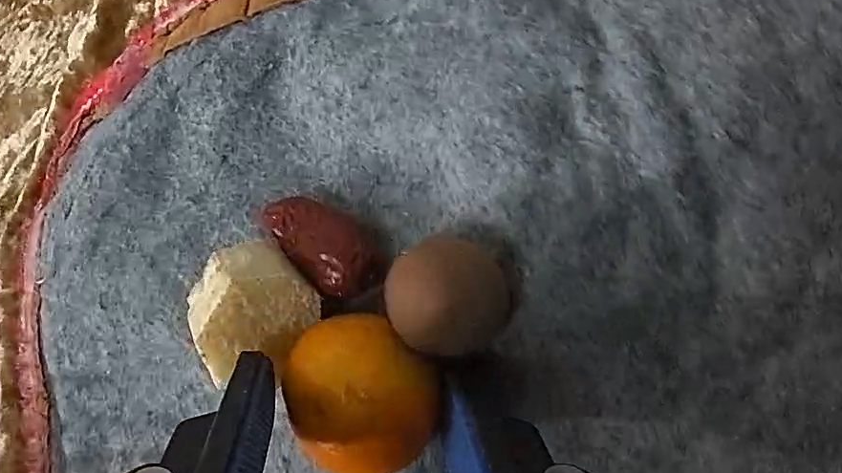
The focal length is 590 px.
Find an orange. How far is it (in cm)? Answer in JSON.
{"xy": [361, 398], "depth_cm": 10.2}
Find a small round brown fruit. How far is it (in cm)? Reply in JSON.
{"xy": [446, 287], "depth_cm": 10.3}
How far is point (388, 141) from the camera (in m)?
0.131
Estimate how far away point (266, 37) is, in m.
0.152
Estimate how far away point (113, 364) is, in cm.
16.2
